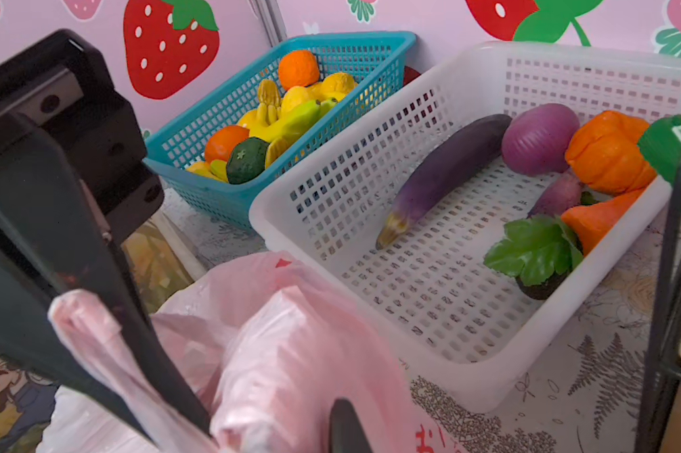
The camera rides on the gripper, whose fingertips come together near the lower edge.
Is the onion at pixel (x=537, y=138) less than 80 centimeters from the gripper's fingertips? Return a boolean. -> true
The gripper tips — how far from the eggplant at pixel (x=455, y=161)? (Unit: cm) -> 42.1 centimeters
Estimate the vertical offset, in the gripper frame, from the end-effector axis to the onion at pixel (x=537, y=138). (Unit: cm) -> 8.4 centimeters down
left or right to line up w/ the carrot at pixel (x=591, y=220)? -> right
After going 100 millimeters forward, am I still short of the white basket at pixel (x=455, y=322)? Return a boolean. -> true
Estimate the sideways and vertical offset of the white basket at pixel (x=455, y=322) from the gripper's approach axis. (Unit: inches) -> 5.0 inches right, 7.3 inches down
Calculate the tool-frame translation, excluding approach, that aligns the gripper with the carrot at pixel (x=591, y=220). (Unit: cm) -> 21.0 centimeters right, 9.2 centimeters down
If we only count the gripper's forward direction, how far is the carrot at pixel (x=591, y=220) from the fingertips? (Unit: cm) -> 21.3 centimeters
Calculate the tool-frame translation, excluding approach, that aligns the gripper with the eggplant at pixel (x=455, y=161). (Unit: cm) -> 16.3 centimeters right, 12.2 centimeters down
